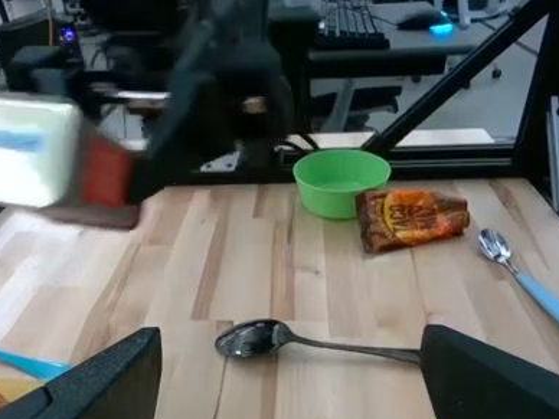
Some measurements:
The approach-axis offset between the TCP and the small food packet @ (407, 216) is 40.3 cm.
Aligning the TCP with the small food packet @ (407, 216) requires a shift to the right.
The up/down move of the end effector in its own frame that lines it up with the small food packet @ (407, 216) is 7.1 cm down.
